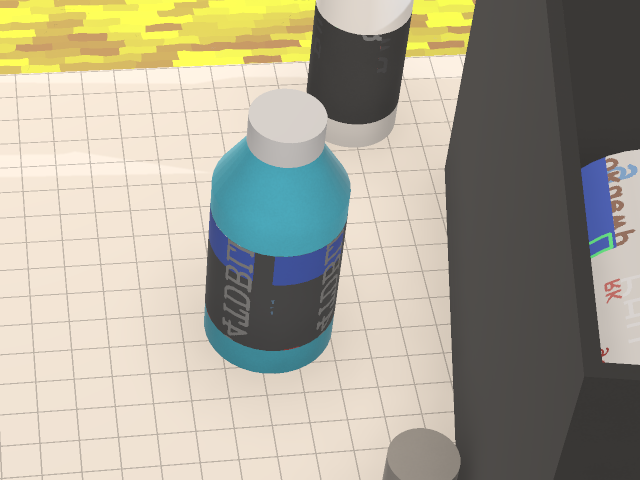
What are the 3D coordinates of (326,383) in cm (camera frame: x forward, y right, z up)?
(76.1, 0.3, -6.0)

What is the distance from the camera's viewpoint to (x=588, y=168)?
2.319ft

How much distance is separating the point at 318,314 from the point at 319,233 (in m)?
0.051

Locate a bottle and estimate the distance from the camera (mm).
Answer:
(276, 238), 701 mm

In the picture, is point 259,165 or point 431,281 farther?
point 431,281

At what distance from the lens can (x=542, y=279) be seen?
564mm

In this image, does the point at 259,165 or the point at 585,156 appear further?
the point at 585,156

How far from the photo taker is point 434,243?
0.820 m

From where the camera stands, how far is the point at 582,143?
32.78 inches

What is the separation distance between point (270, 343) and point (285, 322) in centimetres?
1.4

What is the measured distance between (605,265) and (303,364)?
0.500 ft

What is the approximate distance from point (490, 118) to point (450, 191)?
0.389 feet

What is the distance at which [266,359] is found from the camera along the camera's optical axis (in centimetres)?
75.5

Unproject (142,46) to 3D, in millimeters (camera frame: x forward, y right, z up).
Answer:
(1874, -182, 198)

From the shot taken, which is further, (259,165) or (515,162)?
(259,165)

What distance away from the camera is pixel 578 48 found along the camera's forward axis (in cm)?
79.1

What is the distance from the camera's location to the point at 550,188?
561 millimetres

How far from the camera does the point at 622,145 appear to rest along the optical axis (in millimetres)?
833
